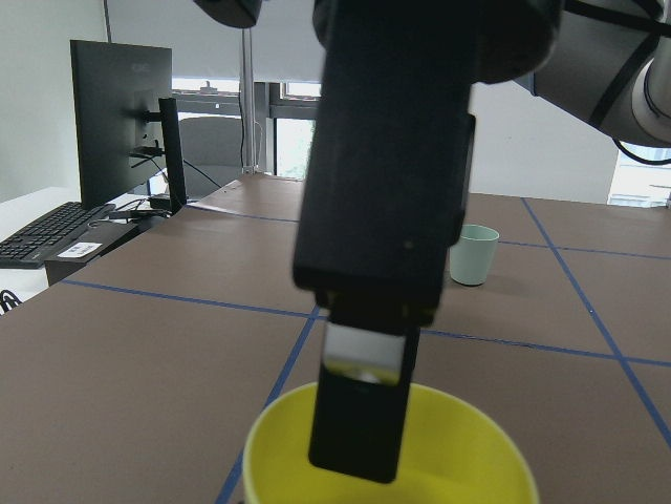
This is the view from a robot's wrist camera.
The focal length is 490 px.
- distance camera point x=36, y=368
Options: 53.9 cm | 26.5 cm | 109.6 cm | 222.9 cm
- 53.9 cm
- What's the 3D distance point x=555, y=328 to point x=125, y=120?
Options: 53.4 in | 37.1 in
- 37.1 in
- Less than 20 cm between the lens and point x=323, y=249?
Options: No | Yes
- Yes
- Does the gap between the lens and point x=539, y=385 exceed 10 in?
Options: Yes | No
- Yes
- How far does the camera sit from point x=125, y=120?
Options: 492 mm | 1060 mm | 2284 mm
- 1060 mm
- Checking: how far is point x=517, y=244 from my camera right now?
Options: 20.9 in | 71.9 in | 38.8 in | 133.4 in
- 38.8 in
